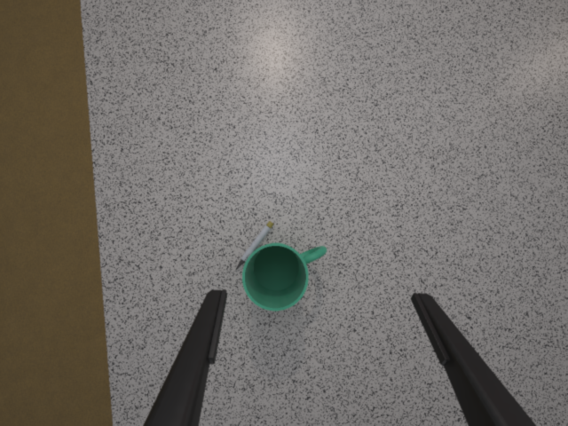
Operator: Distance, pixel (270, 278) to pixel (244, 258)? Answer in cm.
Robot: ~5.0 cm
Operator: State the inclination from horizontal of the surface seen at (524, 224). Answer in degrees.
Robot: ~0°
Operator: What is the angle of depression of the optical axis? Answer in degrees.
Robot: ~84°
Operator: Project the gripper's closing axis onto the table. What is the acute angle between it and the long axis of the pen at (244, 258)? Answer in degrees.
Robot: ~55°
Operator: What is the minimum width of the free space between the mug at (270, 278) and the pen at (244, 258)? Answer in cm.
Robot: ~0.5 cm
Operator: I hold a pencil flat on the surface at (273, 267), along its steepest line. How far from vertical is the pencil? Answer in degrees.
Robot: ~90°
